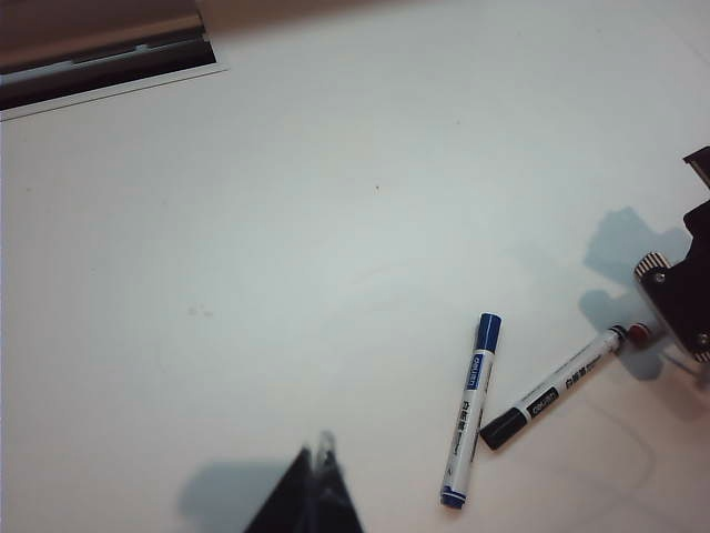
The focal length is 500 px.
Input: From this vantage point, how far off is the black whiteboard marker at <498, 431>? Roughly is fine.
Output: It's about 36 cm away.
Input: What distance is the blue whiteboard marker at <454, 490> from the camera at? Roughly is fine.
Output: The blue whiteboard marker at <454, 490> sits about 34 cm away.
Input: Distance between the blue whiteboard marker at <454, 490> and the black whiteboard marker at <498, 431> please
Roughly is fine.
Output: It comes to 5 cm.
